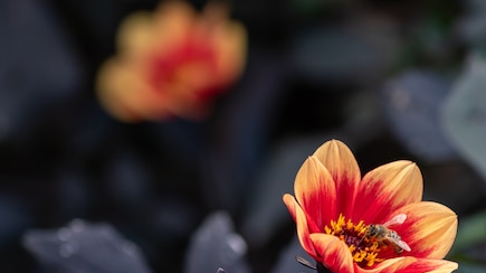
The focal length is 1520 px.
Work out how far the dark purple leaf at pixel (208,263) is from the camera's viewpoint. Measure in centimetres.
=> 70.7 centimeters
